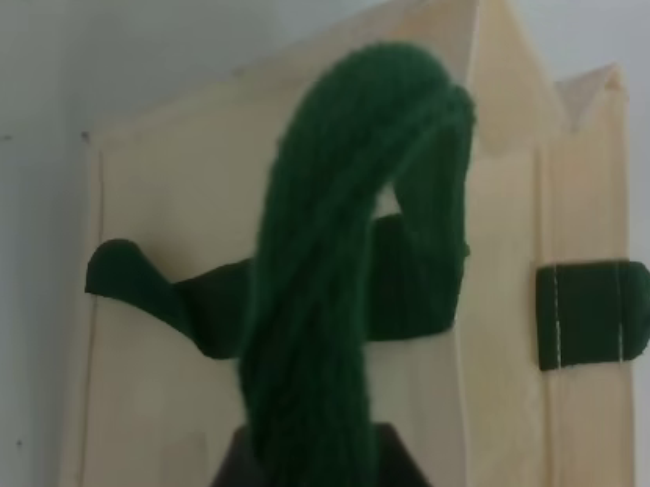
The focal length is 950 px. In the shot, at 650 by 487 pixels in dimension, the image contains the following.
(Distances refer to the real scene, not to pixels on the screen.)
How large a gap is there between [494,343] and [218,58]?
204 millimetres

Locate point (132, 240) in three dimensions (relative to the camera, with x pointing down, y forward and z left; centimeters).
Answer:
(-0.2, 45.0, 9.2)

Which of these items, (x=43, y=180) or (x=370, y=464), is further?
(x=43, y=180)

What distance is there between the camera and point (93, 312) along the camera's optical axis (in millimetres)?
451

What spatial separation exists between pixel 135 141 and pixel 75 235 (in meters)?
0.055

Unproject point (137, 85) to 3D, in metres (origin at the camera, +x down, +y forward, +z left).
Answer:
(-0.081, 0.488, 0.097)

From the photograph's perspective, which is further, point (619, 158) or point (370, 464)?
point (619, 158)

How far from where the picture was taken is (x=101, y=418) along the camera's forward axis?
440 mm

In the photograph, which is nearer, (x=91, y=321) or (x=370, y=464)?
(x=370, y=464)

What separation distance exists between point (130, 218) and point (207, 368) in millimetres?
83

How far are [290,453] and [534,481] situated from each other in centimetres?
36.9

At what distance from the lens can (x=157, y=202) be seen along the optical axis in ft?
1.476

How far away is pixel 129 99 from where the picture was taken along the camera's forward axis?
0.485 m

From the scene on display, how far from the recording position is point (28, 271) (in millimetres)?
458

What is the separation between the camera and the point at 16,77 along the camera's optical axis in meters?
0.479

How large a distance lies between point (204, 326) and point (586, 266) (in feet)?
0.615

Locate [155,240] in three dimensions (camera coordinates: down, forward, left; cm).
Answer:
(-0.2, 44.5, 8.0)

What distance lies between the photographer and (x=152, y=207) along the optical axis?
450 millimetres

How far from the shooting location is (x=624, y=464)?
18.11 inches

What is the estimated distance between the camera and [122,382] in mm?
441

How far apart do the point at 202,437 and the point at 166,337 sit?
49 mm
